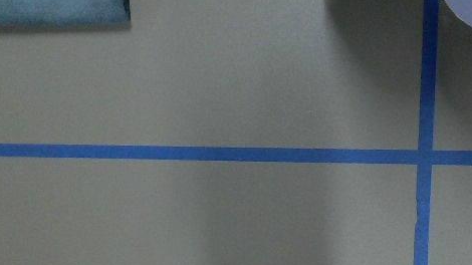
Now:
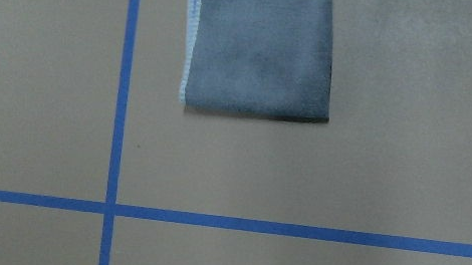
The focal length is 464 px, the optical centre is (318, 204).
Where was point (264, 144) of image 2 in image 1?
[64, 58]
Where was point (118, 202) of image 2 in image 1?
out of view
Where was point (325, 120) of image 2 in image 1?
[127, 25]
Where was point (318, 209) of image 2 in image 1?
[129, 125]
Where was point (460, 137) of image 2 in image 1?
[269, 30]
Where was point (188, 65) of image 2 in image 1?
out of view
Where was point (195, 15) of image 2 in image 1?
out of view
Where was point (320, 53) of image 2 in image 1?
out of view
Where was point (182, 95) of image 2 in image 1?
out of view
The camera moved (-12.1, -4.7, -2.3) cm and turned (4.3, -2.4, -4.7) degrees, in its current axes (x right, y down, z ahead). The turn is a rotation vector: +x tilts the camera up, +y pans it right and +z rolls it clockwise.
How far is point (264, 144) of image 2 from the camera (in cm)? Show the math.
Same point in image 1: (64, 58)
Lens distortion: small
With the camera's turn undone = (64, 58) rotated by (-4.3, 2.4, 4.7) degrees = (105, 80)
Disparity in x = 105 - 264 = -159 px
Pixels from centre = 105 - 318 = -213 px
Depth = (focal length * move right - pixels from centre * move ahead) / disparity = (464 * (-12.1) - (-213) * (-2.3)) / (-159) = (-5614.4 - 489.9) / (-159) = -6104.3 / (-159) = 38.4 cm
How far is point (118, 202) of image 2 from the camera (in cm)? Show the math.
Same point in image 1: out of view, so can't triangulate
Depth by eye ≈ 40.5 cm
